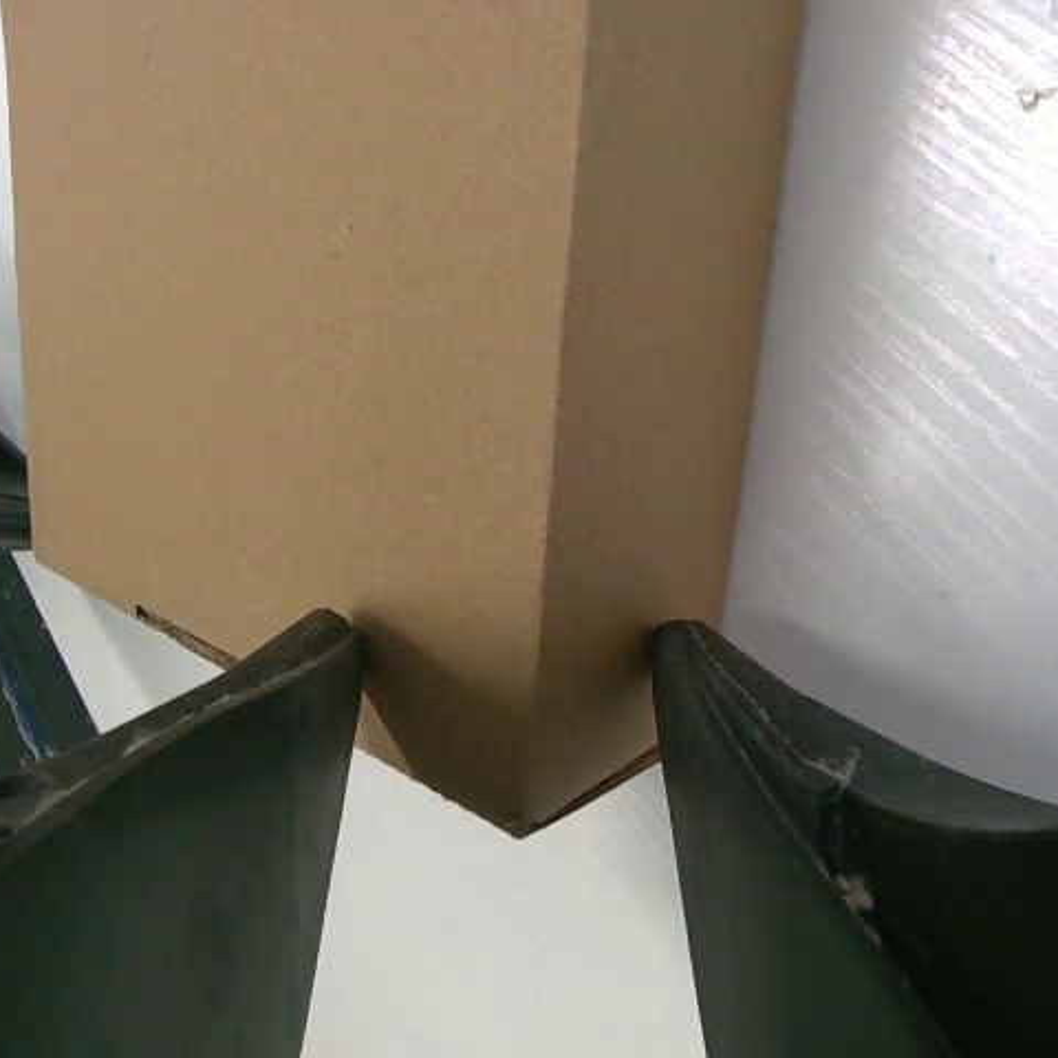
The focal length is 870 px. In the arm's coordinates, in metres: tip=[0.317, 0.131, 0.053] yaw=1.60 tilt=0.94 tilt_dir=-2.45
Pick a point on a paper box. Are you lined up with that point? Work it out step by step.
Paper box: pixel (331, 309)
Where the gripper would land if lowered vertically: (509, 630)
Error right in the image ≈ -0.028 m
Error up in the image ≈ 0.054 m
Image right, in the arm's axes = (cos(yaw), sin(yaw)) = (cos(1.60), sin(1.60)) = (-0.029, 1.000)
Image up, in the arm's axes = (-sin(yaw), cos(yaw)) = (-1.000, -0.029)
Move = error right · image right + error up · image up = -0.028 · (-0.029, 1.000) + 0.054 · (-1.000, -0.029) = (-0.053, -0.030) m
Target = tip + move = (0.317, 0.131) + (-0.053, -0.030) = (0.264, 0.101) m
Length of the move = √((-0.053)² + (-0.030)²) = 0.061 m
Lined up (within 0.02 m)? 0.061 ≥ 0.02, so no
